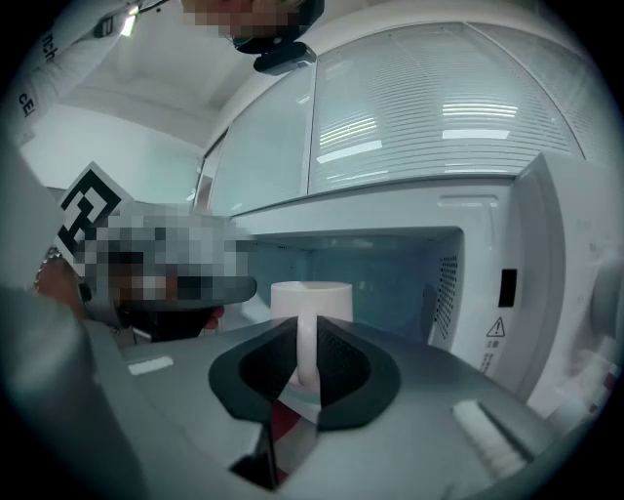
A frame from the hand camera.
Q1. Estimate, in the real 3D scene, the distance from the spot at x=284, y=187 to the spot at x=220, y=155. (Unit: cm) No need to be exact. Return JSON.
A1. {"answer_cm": 132}

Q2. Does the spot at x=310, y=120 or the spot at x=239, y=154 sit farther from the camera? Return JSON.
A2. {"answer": "spot at x=239, y=154"}

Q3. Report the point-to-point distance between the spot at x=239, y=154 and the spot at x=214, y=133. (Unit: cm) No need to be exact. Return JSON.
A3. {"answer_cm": 151}

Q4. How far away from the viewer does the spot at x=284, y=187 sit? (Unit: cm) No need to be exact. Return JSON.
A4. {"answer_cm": 65}

